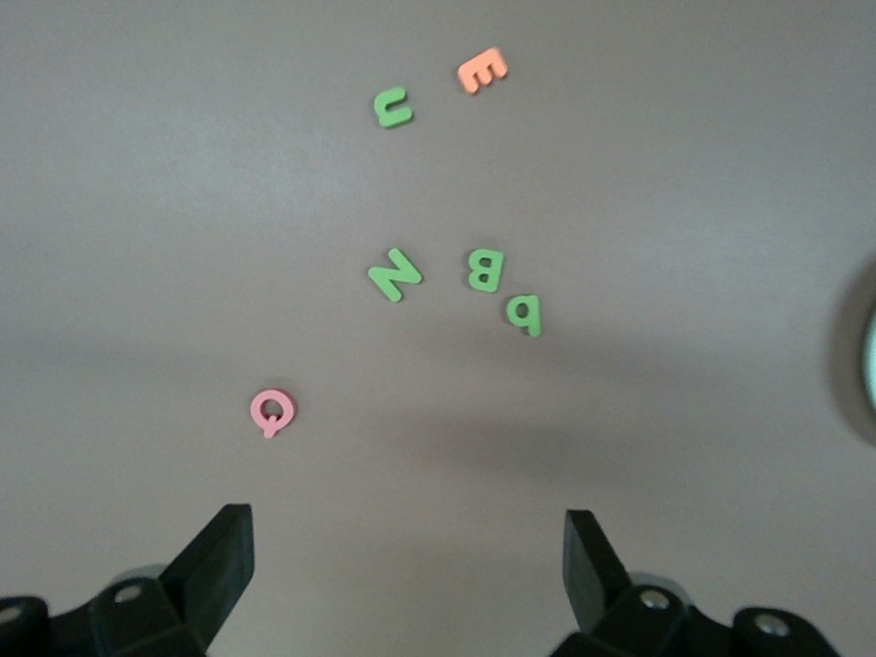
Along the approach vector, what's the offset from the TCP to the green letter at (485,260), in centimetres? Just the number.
25.3
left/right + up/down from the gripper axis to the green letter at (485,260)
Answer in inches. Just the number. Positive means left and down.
[-1.7, -3.8]
